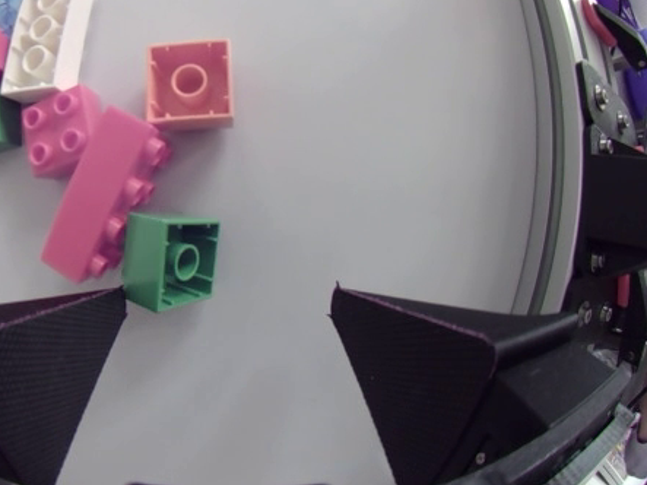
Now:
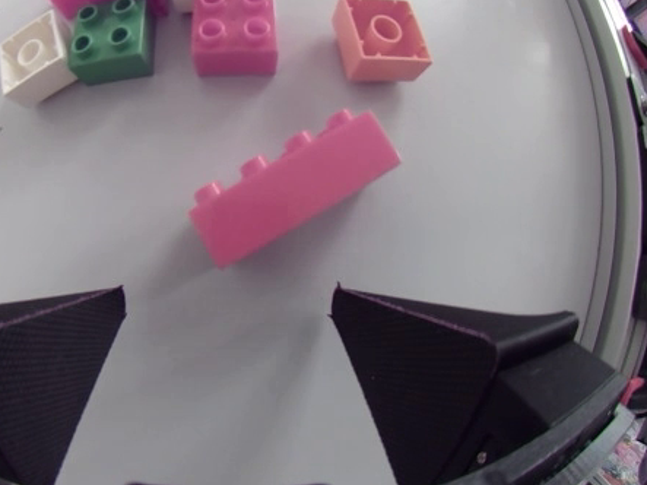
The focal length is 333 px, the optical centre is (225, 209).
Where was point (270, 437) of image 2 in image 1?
[149, 427]
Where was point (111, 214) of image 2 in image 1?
[9, 262]
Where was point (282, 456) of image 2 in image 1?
[163, 443]
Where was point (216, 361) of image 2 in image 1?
hidden
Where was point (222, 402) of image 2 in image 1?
[107, 399]
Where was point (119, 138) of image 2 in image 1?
[4, 202]
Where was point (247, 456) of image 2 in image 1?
[137, 440]
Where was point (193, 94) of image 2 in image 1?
hidden
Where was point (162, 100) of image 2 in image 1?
[29, 168]
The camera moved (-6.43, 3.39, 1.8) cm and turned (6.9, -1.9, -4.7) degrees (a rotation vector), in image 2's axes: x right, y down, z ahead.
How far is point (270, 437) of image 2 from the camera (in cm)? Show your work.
In image 1: (149, 427)
Lens distortion: too large to triangulate
Depth by eye: about 11.4 cm
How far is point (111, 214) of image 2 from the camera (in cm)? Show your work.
In image 1: (9, 262)
Lens distortion: too large to triangulate
Depth by eye: about 12.5 cm
